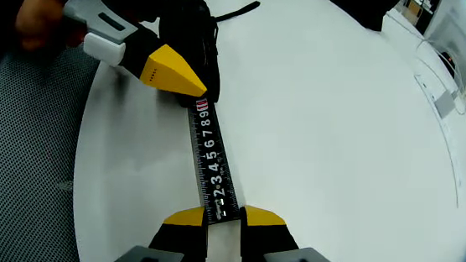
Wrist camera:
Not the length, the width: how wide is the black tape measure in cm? about 2.2 centimetres
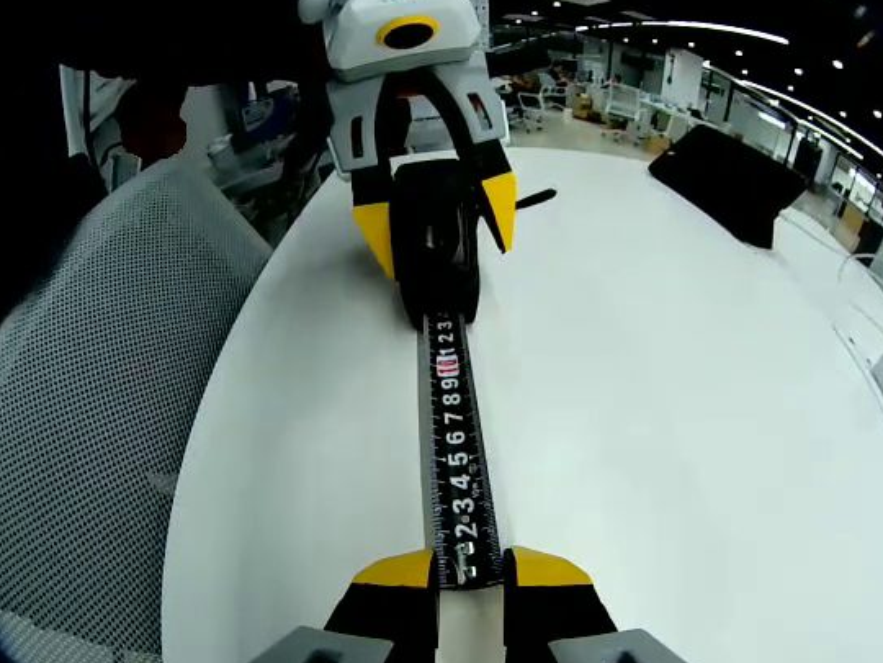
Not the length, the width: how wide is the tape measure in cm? about 2.4 centimetres
